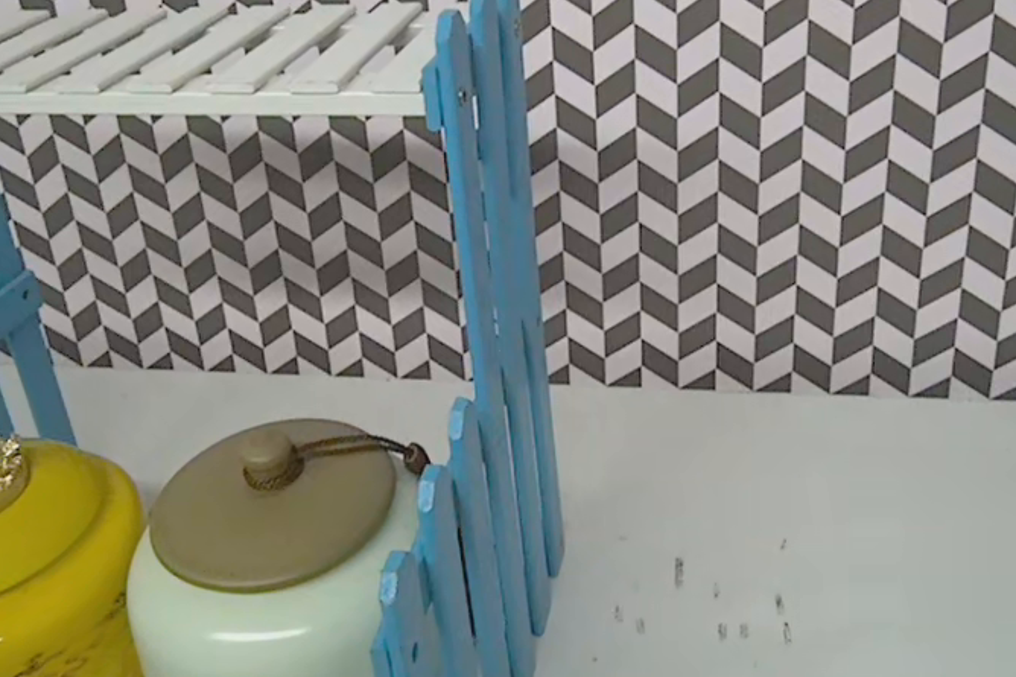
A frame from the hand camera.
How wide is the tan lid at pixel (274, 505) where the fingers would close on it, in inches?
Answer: 2.3 in
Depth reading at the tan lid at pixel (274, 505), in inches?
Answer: 15.6 in
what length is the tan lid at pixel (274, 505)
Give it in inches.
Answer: 3.8 in
